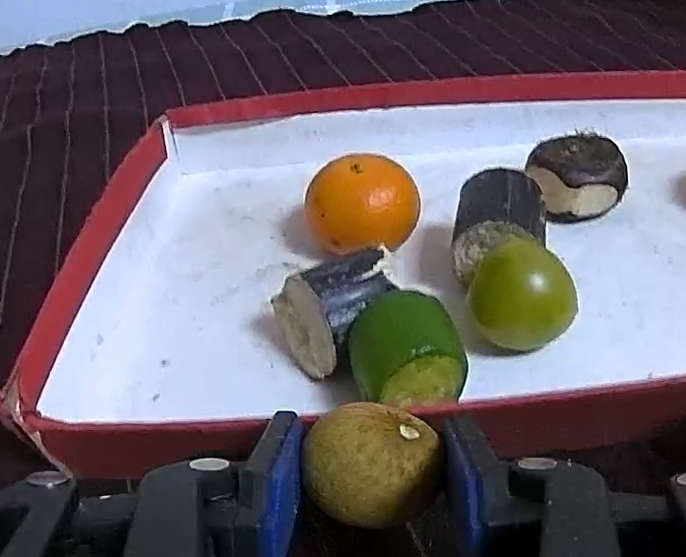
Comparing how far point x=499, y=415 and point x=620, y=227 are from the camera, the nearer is point x=499, y=415.
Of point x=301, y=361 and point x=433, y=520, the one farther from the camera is point x=301, y=361.
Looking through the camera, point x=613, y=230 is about 27.8 cm away.
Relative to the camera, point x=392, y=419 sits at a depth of 14.4 cm.
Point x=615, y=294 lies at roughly 24.8 cm from the camera.
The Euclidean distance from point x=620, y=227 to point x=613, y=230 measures 0.4 cm.
